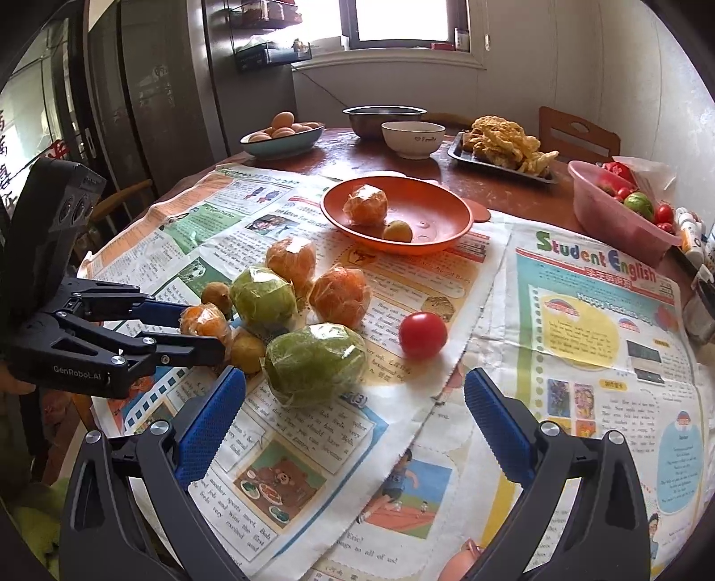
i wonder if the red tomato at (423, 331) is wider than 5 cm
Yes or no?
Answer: no
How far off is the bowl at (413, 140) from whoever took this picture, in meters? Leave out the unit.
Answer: 0.391
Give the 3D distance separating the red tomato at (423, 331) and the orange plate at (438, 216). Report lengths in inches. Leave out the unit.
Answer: 6.4
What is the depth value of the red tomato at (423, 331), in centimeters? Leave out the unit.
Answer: 15.1
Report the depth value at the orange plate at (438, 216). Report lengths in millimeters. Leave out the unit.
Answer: 269
